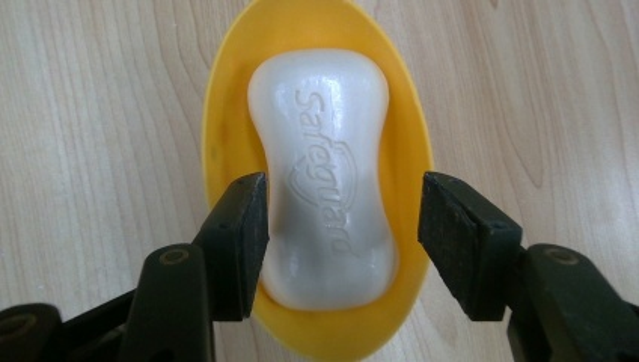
<question>Locate the oval yellow dish and estimate the distance from the camera (inches). Format: JSON</question>
<answer>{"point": [226, 113], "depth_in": 4.1}</answer>
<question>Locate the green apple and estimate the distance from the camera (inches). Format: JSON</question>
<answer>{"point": null, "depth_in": null}</answer>
